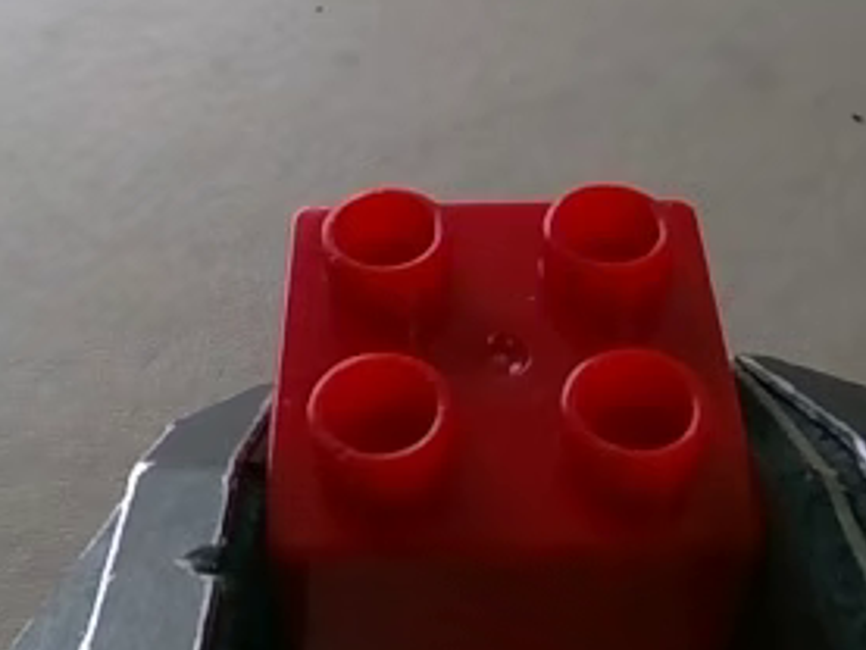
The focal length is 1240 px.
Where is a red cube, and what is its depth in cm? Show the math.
Pixel: (504, 442)
Endpoints: (269, 491), (751, 484)
Apparent span = sqrt((751 - 269)^2 + (491 - 484)^2) = 482 px
True span ≈ 3.0 cm
Depth = focal length * true span / apparent span = 1240 * 3.0 / 482 = 7.7 cm
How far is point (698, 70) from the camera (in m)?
0.162
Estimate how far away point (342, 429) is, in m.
0.076
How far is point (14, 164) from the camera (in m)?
0.162
